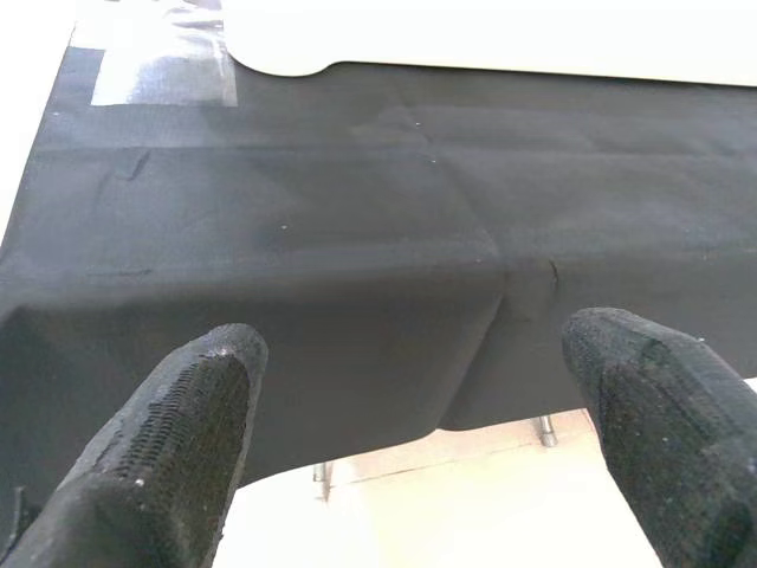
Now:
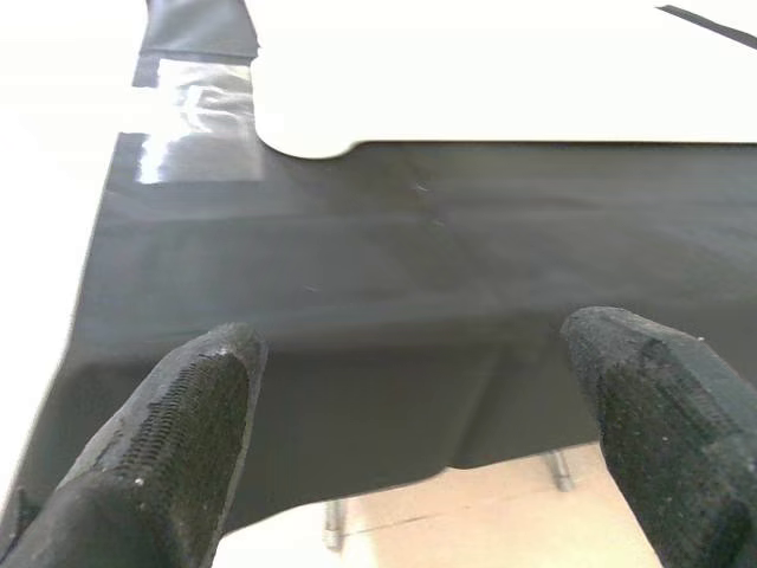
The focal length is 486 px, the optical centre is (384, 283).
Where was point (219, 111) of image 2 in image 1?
[188, 29]
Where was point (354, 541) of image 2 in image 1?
[340, 492]
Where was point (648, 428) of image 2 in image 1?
on the gripper
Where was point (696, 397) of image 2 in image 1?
on the gripper
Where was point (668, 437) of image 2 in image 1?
on the gripper
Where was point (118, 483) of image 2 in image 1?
on the gripper
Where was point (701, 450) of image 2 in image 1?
on the gripper
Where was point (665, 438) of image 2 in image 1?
on the gripper
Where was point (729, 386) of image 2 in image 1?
on the gripper
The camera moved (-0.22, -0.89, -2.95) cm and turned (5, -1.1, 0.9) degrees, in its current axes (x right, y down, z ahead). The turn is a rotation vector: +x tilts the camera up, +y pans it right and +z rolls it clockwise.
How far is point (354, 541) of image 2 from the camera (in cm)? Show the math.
In image 1: (340, 492)
Lens distortion: small
Without the rotation = (340, 492) rotated by (-5, 1.1, -0.9) degrees = (351, 545)
Shift in y = 545 − 541 = 4 px, too small to triangulate
Depth ≈ 75.9 cm
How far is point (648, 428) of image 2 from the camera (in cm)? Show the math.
In image 1: it moves with the camera, so can't triangulate
Depth ≈ 7.2 cm
